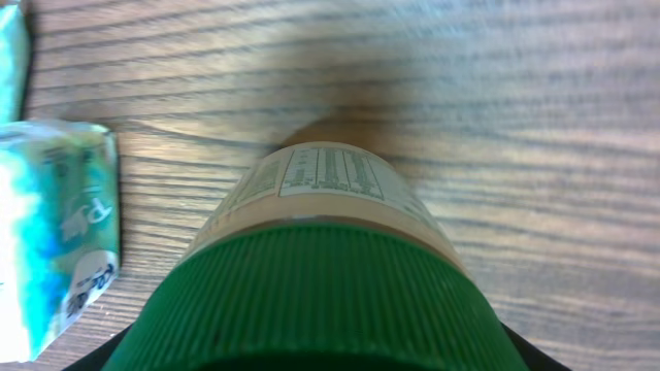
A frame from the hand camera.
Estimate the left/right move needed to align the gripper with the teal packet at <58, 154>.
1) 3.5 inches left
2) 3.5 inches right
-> 1)
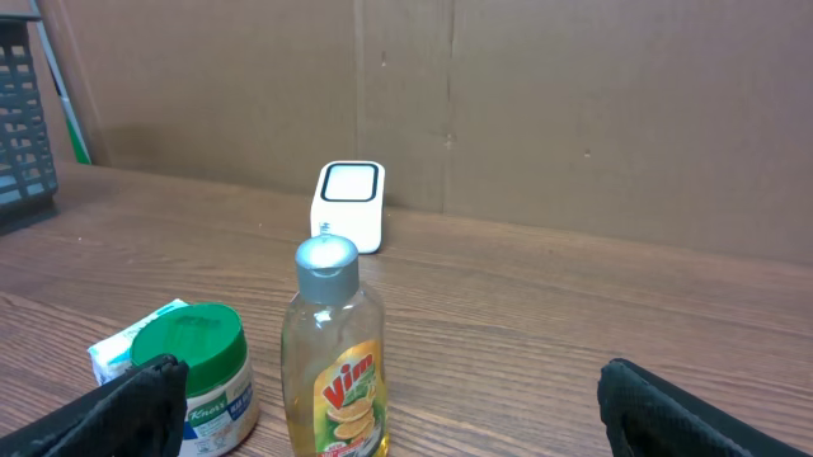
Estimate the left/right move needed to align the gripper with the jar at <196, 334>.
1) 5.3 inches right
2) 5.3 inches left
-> 2)
